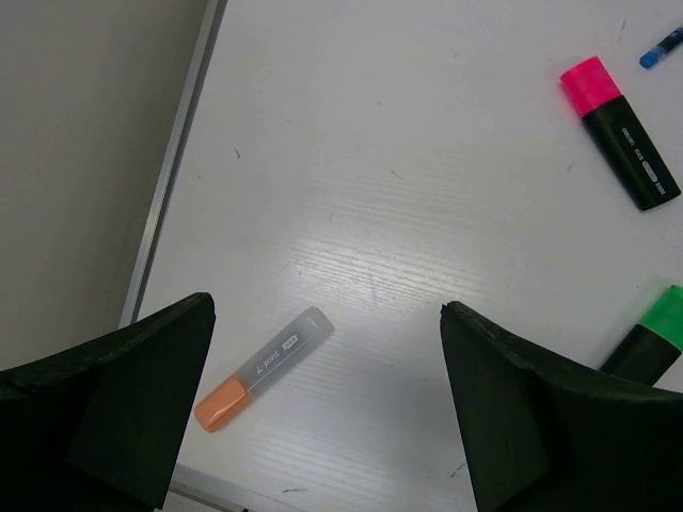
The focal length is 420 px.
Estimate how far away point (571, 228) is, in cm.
27.3
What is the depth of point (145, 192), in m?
0.378
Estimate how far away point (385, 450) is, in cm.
27.9
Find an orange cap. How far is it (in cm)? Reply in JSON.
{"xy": [222, 404], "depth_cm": 29.0}
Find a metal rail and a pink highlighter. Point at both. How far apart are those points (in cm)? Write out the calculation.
Metal rail: at (170, 180), depth ≈ 34.6 cm
Pink highlighter: at (619, 133), depth ≈ 26.3 cm
Gap across the image ≈ 31.9 cm
Depth gap = 34.6 - 26.3 = 8.3 cm
Straight-line distance = √(gap across the image² + depth gap²) = √(31.9² + 8.3²) = 33.0 cm
